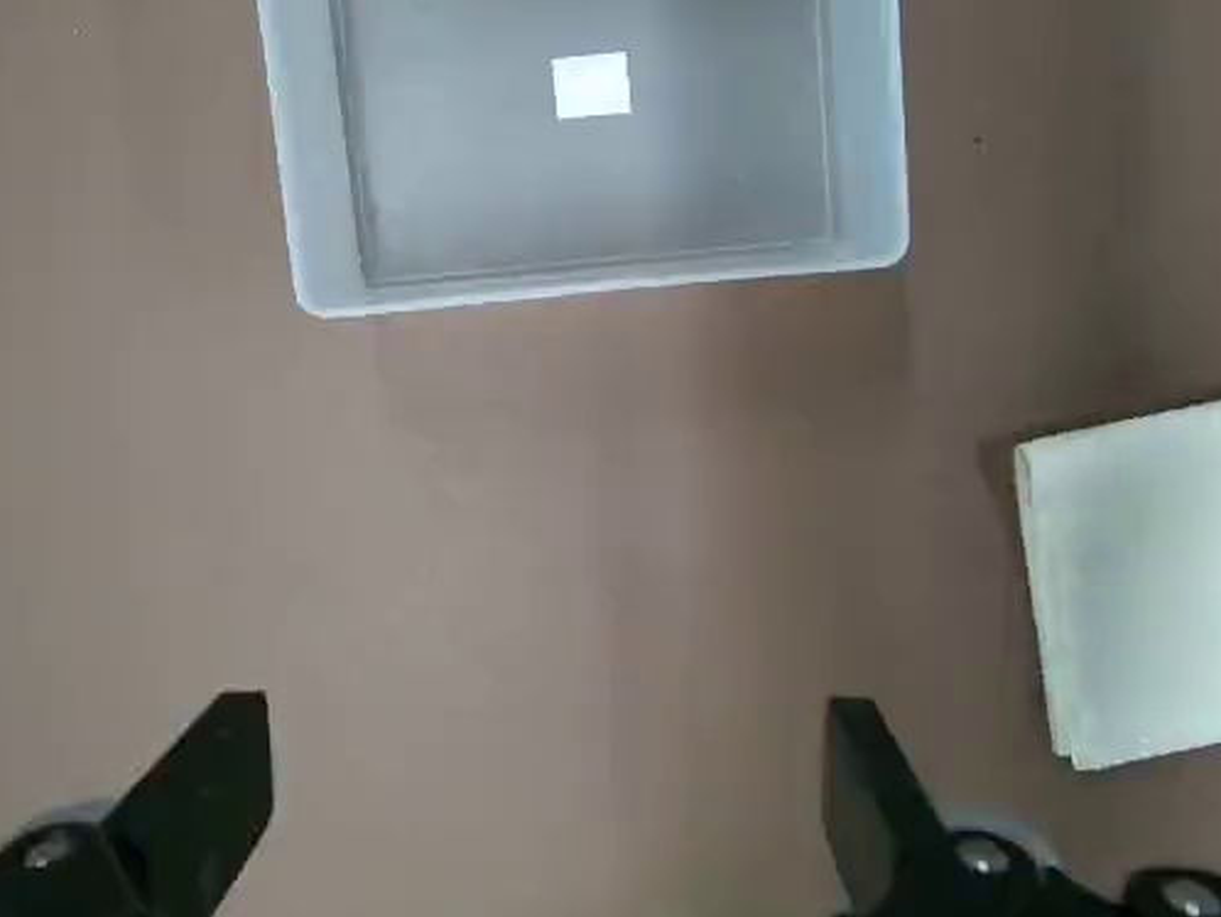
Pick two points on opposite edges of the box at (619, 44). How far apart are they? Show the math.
Physical size: about 32.8 cm
Edges: (268, 77), (898, 18)
Size in pixels = sqrt((898 - 268)^2 + (77 - 18)^2) = 633 px
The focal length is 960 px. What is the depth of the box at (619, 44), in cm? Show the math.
Distance = focal length * physical size / size in pixels = 960 * 32.8 / 633 = 49.7 cm
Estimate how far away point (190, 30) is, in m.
0.575
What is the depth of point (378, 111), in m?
0.584
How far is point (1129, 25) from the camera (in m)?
0.578
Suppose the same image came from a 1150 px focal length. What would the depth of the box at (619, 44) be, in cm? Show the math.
Distance = focal length * physical size / size in pixels = 1150 * 32.8 / 633 = 59.6 cm
